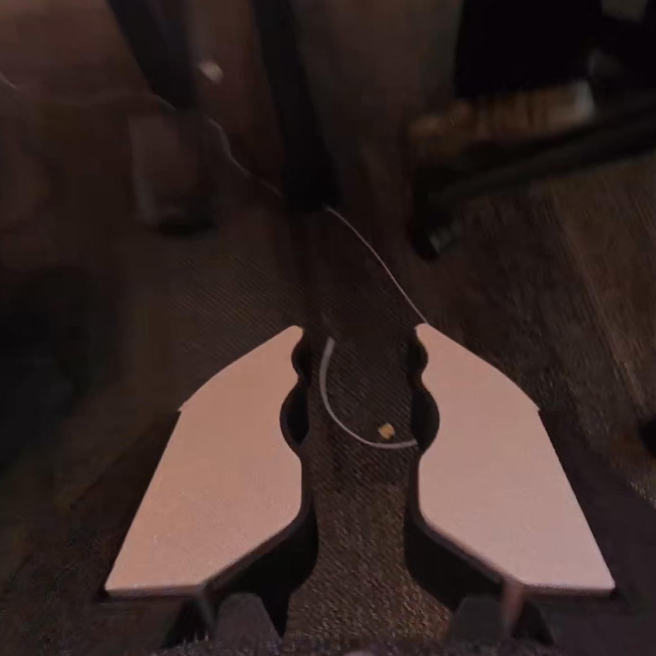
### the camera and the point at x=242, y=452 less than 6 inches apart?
yes

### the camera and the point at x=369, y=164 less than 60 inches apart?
yes

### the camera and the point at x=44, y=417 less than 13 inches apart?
no

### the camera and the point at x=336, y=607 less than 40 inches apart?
yes

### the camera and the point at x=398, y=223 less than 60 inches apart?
yes

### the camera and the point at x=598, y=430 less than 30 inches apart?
yes

